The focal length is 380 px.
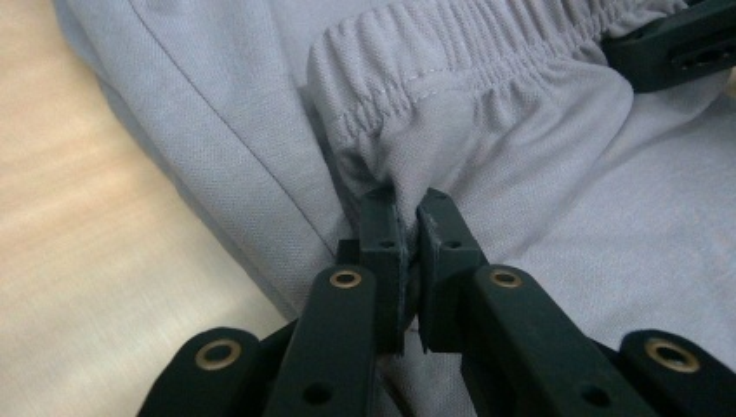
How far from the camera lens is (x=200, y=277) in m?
0.11

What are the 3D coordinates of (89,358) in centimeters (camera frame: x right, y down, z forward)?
(-7.2, 3.9, 9.6)

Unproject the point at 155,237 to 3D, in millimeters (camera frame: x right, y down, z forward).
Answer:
(-64, 8, 112)

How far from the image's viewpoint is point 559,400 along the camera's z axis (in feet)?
0.15

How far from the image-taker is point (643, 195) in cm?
11.3

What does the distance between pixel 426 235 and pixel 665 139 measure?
0.343ft

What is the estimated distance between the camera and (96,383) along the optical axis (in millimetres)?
94

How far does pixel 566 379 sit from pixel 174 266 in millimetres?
102

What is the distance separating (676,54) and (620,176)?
0.04m

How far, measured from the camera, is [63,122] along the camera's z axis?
0.13 metres

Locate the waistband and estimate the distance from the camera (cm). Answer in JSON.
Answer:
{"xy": [452, 70], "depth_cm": 11.5}

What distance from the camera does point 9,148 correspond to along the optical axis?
12.1cm

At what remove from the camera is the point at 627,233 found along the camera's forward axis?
0.10 metres

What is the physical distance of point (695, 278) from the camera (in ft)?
0.33

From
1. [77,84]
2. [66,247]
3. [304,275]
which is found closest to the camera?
[304,275]

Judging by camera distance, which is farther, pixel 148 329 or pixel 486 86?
pixel 486 86

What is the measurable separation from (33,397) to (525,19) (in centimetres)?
17.6

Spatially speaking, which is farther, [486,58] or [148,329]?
[486,58]
